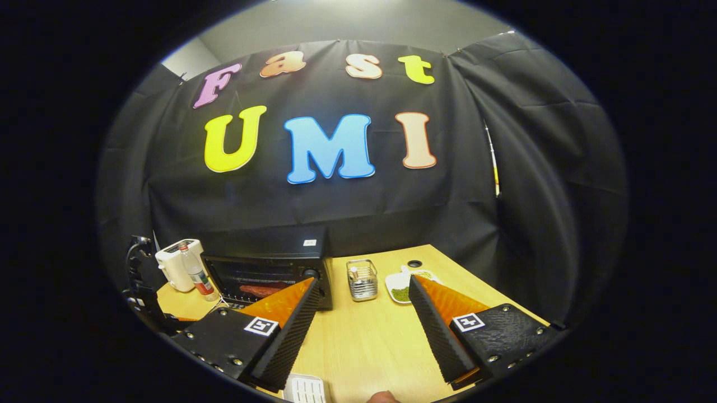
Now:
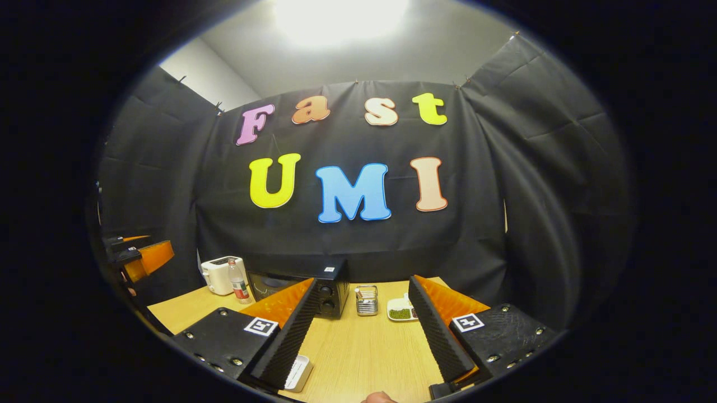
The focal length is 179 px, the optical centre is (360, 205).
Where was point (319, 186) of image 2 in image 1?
[288, 139]
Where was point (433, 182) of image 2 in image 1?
[421, 137]
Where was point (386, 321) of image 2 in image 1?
[387, 303]
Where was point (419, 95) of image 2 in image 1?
[406, 56]
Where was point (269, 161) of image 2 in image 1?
[228, 118]
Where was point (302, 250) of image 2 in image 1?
[269, 221]
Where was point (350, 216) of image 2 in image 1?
[327, 174]
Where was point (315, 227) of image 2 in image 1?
[284, 190]
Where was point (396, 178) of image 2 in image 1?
[380, 131]
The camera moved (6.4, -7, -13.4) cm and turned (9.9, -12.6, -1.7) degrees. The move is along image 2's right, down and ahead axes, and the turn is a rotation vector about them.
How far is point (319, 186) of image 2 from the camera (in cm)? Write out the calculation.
In image 1: (288, 139)
Lens distortion: too large to triangulate
Depth ≈ 80.2 cm
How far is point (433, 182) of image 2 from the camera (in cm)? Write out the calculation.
In image 1: (421, 137)
Lens distortion: too large to triangulate
Depth ≈ 74.7 cm
